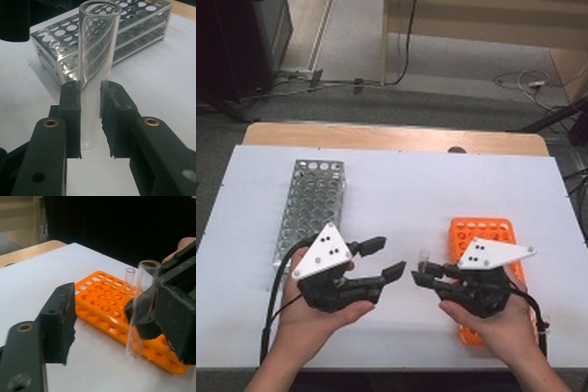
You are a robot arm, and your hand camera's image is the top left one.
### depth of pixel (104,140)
The depth is 247 mm.

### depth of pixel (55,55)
Pixel (55,55) sits about 256 mm away.

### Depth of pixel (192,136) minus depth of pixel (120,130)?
By about 171 mm.

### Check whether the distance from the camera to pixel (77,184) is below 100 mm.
No

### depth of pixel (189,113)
I'd estimate 271 mm.

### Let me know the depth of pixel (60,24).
Roughly 313 mm.

